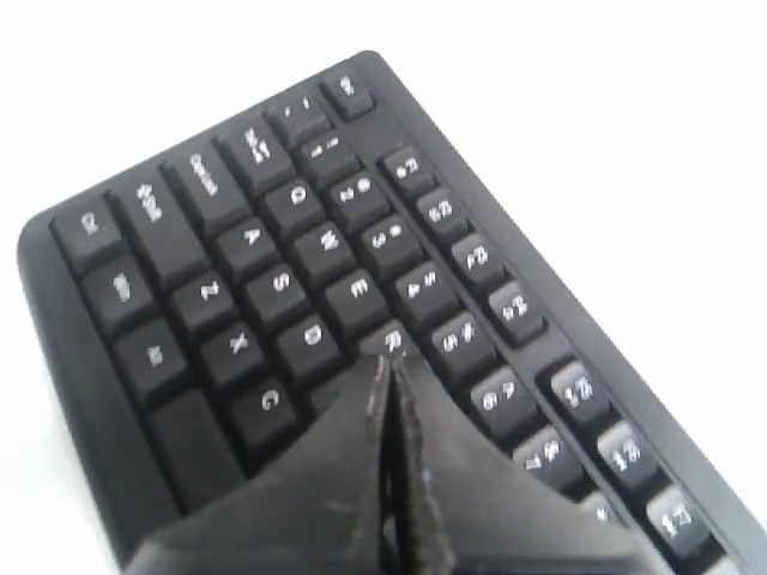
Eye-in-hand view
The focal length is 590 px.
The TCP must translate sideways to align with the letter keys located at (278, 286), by thirty-two millimetres to the left.
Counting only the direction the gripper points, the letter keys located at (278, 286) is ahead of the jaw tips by sixty-two millimetres.
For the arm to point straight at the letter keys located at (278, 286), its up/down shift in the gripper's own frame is six millimetres up.
